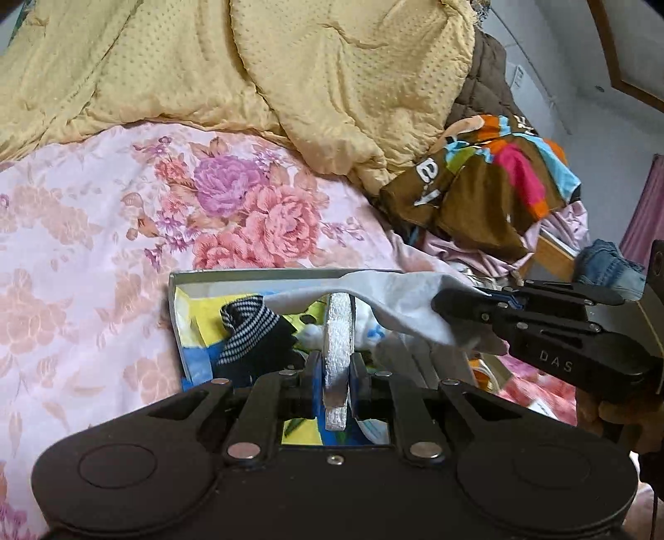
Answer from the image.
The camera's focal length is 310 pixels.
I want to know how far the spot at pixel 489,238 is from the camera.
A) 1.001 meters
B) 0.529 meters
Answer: B
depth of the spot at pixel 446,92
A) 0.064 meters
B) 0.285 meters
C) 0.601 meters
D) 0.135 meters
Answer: C
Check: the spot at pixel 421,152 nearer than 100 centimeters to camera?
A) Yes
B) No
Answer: A
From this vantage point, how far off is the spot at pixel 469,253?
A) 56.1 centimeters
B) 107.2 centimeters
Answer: A
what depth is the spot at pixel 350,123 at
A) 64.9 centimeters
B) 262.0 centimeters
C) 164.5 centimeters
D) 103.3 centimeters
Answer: A
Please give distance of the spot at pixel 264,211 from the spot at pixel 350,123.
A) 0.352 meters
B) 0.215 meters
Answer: A
